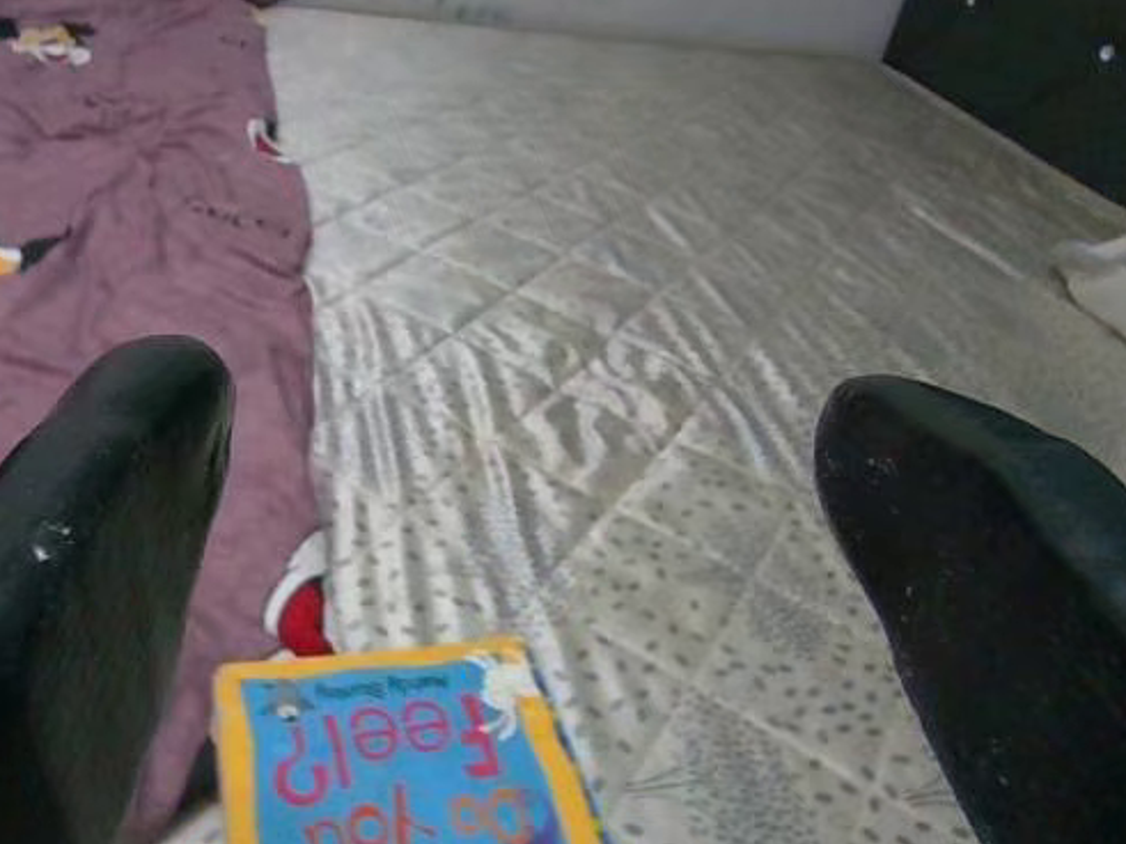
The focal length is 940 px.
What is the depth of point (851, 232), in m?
1.027
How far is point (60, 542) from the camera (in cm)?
6.4
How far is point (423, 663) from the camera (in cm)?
46.7
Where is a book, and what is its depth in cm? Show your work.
Pixel: (413, 785)
Edges: (228, 788), (576, 767)
Apparent span = √((576 − 228)² + (788 − 767)²) = 349 px
Physical span ≈ 15.8 cm
Depth = focal length × physical span ÷ apparent span = 940 × 15.8 ÷ 349 = 42.6 cm
